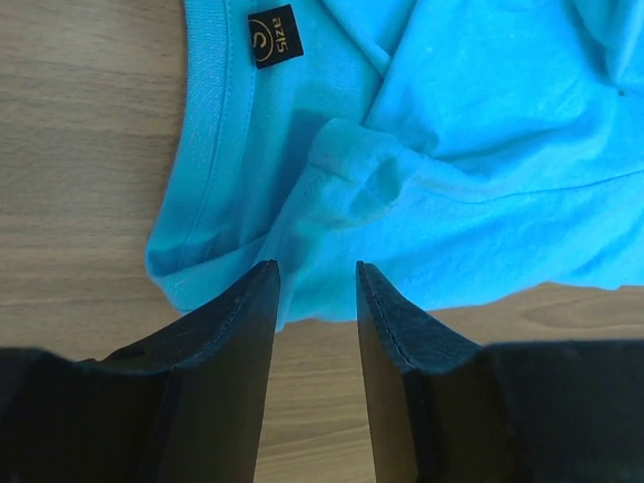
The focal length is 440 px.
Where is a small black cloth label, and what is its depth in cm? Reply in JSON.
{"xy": [276, 37], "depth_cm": 14.1}
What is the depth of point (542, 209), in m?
0.205
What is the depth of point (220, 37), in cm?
14.2
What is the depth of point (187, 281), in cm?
16.2
